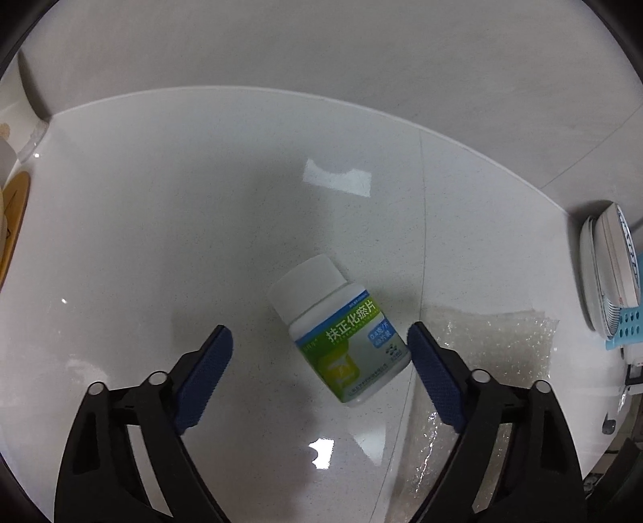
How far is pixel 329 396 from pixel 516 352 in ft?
0.544

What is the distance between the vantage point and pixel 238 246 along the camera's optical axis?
0.147 metres

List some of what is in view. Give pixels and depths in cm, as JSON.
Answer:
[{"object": "white pill bottle", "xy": [346, 334], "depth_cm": 10.0}]

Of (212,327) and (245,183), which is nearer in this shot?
(212,327)

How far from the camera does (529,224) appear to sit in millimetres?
195

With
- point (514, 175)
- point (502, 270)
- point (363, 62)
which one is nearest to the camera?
point (363, 62)

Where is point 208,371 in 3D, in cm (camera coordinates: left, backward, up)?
(4.5, -8.7, -4.3)

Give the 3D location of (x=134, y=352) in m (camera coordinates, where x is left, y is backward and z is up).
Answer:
(0.117, -0.118, -0.056)

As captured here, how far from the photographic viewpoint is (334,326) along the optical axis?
101 millimetres

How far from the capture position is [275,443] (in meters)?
0.117

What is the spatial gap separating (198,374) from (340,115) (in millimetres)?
216

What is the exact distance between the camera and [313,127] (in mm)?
182

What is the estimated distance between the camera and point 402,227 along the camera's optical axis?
0.547 ft

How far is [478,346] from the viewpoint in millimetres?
150

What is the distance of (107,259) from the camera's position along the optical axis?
0.130 m

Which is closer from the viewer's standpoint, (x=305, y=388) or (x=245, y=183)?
(x=305, y=388)

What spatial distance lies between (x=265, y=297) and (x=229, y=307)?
2.2cm

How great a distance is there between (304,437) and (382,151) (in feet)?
0.703
